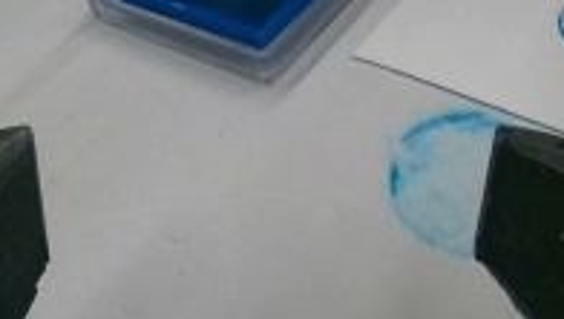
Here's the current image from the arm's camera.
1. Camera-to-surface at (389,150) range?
0.18 metres
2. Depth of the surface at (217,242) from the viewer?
0.17 metres
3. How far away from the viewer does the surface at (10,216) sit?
0.09 metres
